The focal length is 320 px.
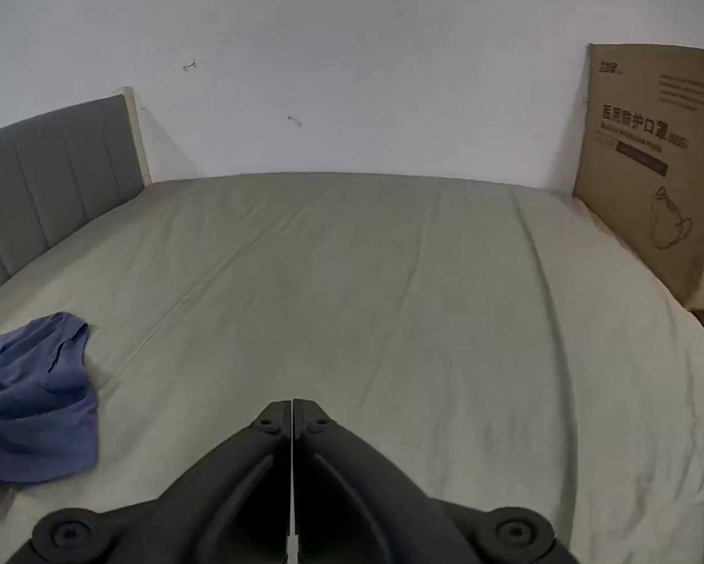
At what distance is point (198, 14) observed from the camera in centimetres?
67.0

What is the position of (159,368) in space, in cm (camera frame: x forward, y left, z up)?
(29.7, 20.7, -9.8)

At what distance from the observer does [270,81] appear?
808 mm

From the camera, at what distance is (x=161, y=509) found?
48 millimetres

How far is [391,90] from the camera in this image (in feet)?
2.65

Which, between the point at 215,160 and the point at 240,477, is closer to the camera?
the point at 240,477

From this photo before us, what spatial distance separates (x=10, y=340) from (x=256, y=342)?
1.311 feet

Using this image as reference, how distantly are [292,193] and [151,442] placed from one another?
25.19 inches

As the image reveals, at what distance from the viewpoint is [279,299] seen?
0.41 metres

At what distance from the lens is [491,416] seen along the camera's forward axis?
0.27 metres

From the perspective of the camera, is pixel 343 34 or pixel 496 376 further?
pixel 343 34

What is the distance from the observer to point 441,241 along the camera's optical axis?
555 mm

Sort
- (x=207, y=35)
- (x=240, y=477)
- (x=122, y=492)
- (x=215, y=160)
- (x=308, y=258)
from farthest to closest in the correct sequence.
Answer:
(x=215, y=160), (x=207, y=35), (x=308, y=258), (x=122, y=492), (x=240, y=477)

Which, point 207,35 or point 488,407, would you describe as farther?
point 207,35

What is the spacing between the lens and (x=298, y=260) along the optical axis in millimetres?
488

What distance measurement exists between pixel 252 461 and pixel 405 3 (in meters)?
1.01

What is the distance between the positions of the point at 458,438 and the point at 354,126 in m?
0.86

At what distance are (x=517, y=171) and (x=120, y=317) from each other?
1087 mm

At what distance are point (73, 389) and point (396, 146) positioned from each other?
0.95 meters

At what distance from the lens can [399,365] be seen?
0.33m

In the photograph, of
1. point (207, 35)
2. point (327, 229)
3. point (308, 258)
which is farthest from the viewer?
point (207, 35)

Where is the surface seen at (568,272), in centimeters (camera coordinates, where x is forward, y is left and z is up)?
(48.6, -38.2, 1.4)

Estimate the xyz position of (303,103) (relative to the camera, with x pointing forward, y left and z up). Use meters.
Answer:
(0.847, 0.127, 0.530)
